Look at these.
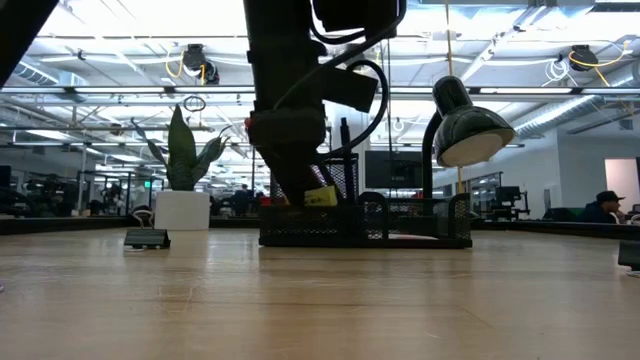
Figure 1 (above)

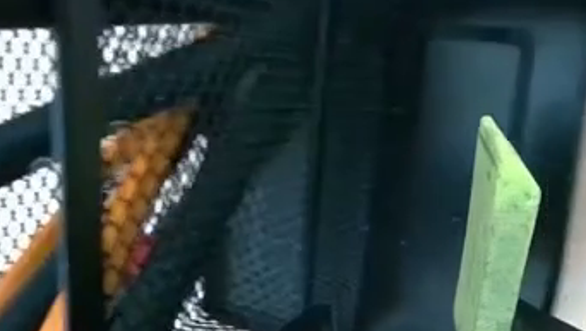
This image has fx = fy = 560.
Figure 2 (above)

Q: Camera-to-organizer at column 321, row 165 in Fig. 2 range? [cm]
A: Its depth is about 15.8 cm.
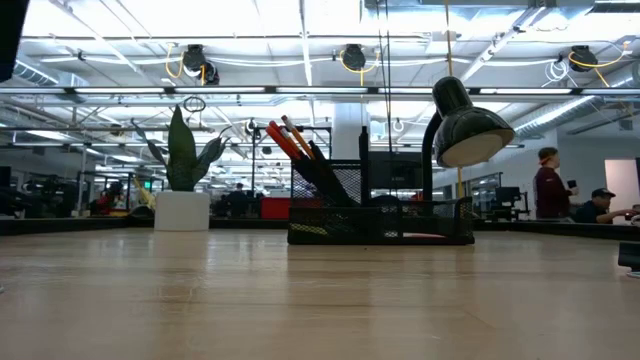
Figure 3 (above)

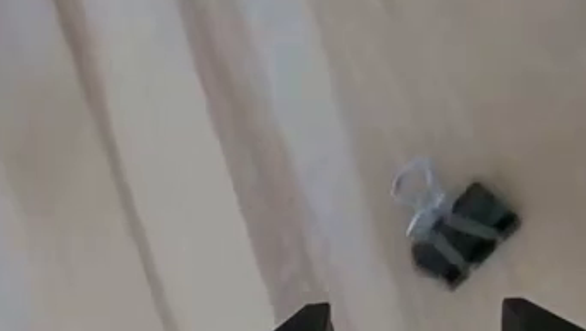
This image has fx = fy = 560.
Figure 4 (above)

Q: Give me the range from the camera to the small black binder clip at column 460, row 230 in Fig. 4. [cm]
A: It's 17.0 cm away.
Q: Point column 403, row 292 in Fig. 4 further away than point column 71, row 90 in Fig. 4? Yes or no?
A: No
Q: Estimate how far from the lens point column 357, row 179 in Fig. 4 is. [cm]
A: 18.6 cm, roughly.
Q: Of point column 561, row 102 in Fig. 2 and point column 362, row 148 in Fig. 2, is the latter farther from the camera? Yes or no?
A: Yes
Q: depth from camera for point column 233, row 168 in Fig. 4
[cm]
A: Depth: 20.2 cm.
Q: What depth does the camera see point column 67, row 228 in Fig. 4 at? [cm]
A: It's roughly 23.0 cm from the lens.
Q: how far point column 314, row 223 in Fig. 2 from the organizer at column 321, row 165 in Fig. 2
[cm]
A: Around 1.7 cm, point to point.
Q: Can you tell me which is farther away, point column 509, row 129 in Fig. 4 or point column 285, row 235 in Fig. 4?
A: I'd go with point column 285, row 235 in Fig. 4.
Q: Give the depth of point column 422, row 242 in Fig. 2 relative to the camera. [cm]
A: The camera is 14.7 cm from point column 422, row 242 in Fig. 2.
